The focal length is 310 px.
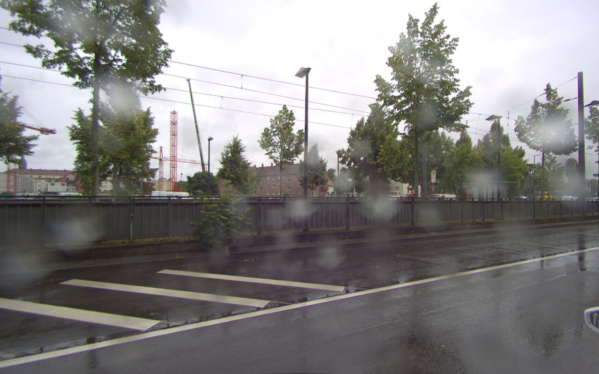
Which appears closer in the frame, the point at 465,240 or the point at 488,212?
the point at 465,240

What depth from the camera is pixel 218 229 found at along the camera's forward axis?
6928 millimetres

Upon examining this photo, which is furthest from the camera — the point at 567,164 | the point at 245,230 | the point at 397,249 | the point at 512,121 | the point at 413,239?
the point at 567,164

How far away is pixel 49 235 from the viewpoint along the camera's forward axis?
18.8ft

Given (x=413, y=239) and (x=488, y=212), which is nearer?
(x=413, y=239)

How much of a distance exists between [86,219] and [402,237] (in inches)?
326

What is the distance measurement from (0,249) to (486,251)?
1512 cm

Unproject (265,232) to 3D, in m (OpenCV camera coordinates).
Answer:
(-0.97, 1.11, 8.11)

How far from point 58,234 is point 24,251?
0.55 metres

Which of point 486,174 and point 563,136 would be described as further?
point 486,174

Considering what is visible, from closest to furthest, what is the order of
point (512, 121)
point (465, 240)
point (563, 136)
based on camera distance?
1. point (465, 240)
2. point (563, 136)
3. point (512, 121)

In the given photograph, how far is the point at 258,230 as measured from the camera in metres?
7.77

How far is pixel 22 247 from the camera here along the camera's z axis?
5.62 metres

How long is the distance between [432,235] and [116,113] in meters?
17.1

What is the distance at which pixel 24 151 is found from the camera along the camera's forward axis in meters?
24.0

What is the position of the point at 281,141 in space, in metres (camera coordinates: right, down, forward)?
(-1.32, -3.00, 20.04)

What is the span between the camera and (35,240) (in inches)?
222

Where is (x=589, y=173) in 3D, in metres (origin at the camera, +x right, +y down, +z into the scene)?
(21.99, -1.18, 23.46)

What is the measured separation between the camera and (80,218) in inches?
235

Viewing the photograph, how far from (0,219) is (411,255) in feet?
34.7

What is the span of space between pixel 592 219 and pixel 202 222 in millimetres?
20876

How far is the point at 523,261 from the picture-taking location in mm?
6926

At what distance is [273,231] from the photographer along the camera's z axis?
27.1 feet
